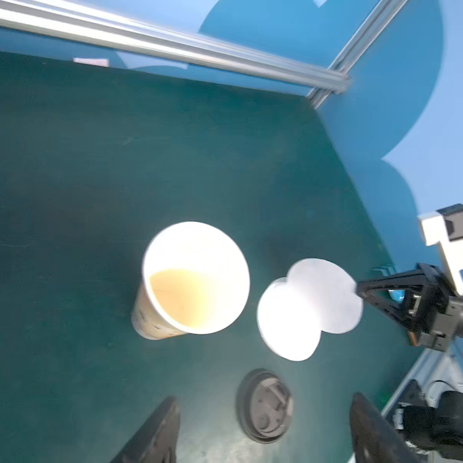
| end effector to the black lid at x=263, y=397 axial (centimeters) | 16.9 |
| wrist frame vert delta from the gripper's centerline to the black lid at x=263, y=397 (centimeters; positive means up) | -25.3 |
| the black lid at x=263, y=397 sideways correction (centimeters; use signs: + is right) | -0.4 |
